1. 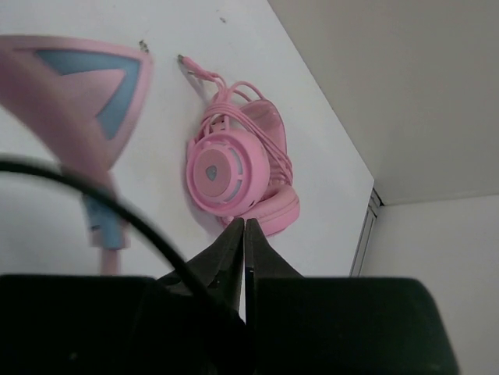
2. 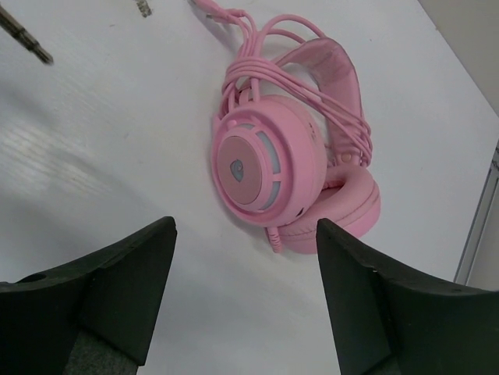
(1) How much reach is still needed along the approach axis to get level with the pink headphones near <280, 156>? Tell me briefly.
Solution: Around 7.3 cm forward.
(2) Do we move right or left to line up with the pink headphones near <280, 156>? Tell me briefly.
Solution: From what I can see, right.
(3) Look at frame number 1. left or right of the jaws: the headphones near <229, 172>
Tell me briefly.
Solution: Easy: left.
